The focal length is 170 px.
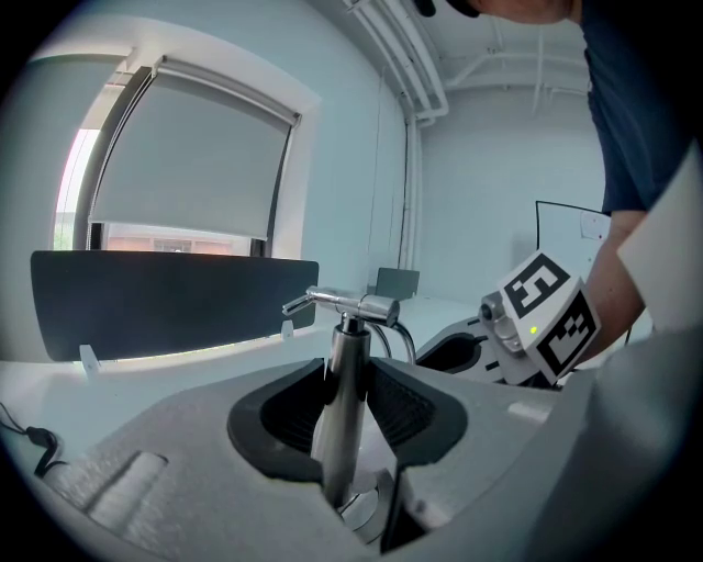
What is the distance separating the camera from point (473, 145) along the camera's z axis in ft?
3.942

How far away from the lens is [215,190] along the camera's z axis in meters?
0.483

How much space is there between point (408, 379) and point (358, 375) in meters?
0.035

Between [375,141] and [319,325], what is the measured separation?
118.9 cm

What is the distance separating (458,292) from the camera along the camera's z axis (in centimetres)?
142.3

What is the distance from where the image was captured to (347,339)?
3.85 inches

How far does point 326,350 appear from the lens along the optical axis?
484 millimetres

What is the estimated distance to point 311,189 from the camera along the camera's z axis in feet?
1.966

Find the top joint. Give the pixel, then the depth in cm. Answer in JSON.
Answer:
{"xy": [354, 304], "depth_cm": 9.6}

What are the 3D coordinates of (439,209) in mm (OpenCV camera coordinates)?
(878, -704, 1462)

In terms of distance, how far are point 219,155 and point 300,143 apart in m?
0.356

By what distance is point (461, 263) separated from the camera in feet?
4.584

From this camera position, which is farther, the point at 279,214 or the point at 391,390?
the point at 279,214

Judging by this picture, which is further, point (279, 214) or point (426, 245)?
point (426, 245)

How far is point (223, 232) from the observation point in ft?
1.791

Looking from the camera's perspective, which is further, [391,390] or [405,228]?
[405,228]

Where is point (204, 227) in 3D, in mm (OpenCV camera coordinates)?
(-545, -194, 484)

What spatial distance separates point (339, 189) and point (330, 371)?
31.55 inches
